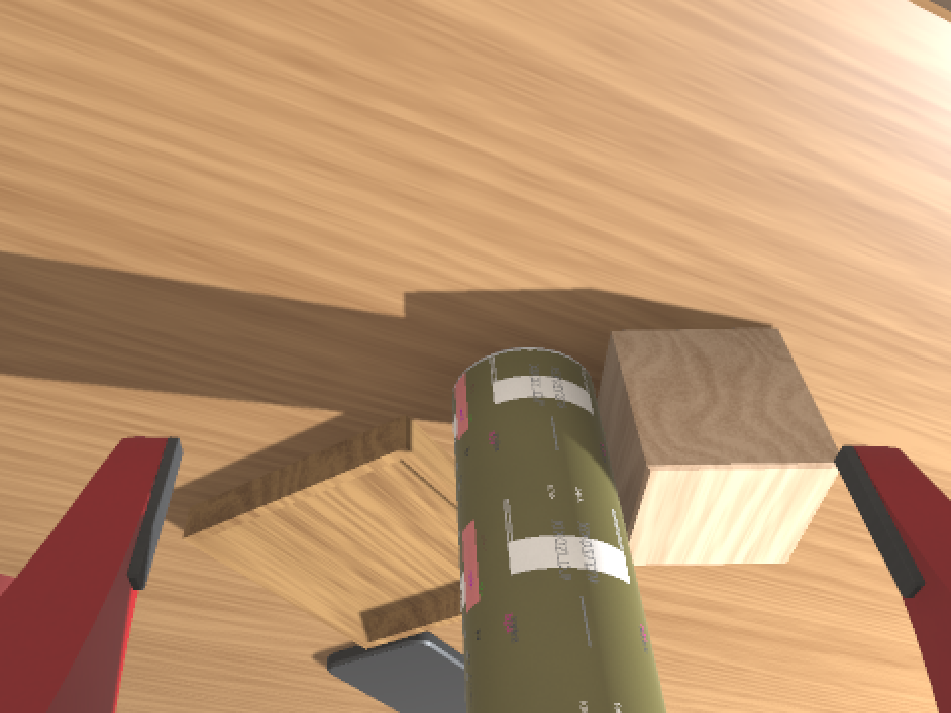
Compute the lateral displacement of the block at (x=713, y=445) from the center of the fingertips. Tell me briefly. Something like 7.6 centimeters to the right.
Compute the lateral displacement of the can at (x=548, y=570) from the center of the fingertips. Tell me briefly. Something like 2.1 centimeters to the right.
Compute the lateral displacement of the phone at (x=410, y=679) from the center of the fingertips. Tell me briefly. Something like 1.8 centimeters to the left.
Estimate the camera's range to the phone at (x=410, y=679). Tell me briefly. Looks like 45.7 centimeters.
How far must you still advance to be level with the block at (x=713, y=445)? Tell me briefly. Around 7.0 centimeters forward.
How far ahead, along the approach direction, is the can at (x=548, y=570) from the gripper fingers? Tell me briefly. About 3.3 centimeters along the axis.
